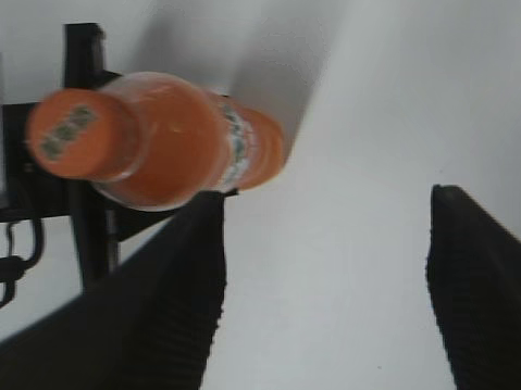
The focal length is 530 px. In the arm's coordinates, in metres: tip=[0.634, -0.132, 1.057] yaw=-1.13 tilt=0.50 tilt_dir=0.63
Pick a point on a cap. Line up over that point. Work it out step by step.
Cap: pixel (69, 131)
Where the gripper would land: (359, 176)
Error right in the image ≈ -0.091 m
Error up in the image ≈ 0.026 m
Image right, in the arm's axes = (cos(yaw), sin(yaw)) = (cos(-1.13), sin(-1.13)) = (0.427, -0.904)
Image up, in the arm's axes = (-sin(yaw), cos(yaw)) = (0.904, 0.427)
Move = error right · image right + error up · image up = -0.091 · (0.427, -0.904) + 0.026 · (0.904, 0.427) = (-0.015, 0.093) m
New position = tip + move = (0.634, -0.132) + (-0.015, 0.093) = (0.619, -0.039) m
Length of the move = √((-0.015)² + 0.093²) = 0.094 m
Already lined up (within 0.02 m)? 0.094 ≥ 0.02, so no
